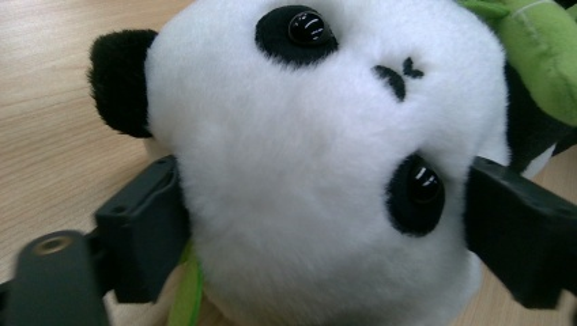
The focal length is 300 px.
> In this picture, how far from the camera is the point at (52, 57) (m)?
0.154 m
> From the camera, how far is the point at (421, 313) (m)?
0.077 m
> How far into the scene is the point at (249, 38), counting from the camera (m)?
0.080 m
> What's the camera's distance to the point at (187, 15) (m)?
0.099 m
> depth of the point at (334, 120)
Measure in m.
0.075 m
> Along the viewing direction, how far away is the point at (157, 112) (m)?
0.090 m
